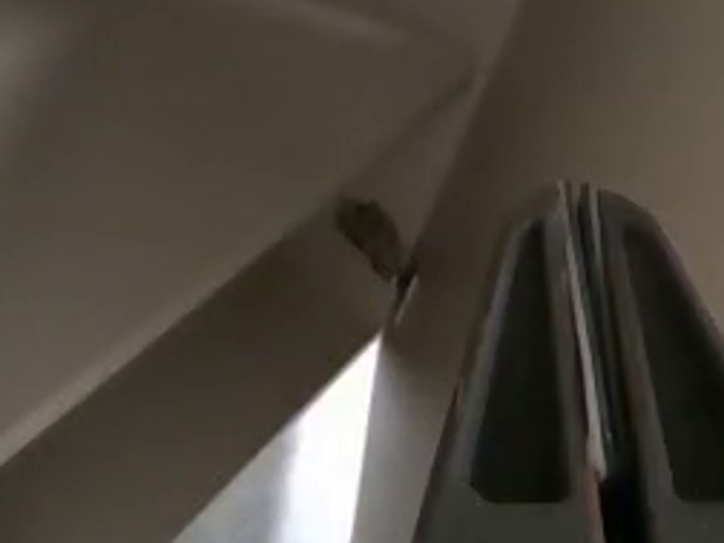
The estimated depth of the pale shelf at pixel 24,168 from the camera is 17.8 inches.
Point 182,492 lies at roughly 24.4 inches from the camera.
Going straight from point 30,145 to the pale shelf at pixel 24,168 covers 0.6 inches.
Point 30,145 is at a depth of 18.1 inches.
The distance from the camera to point 392,35 is 22.6 inches.
The distance of point 130,64 from point 443,50 is about 7.3 inches.
Relative to the camera, point 130,64 sits at a depth of 20.0 inches.
The photo places point 225,136 at a depth of 19.3 inches.
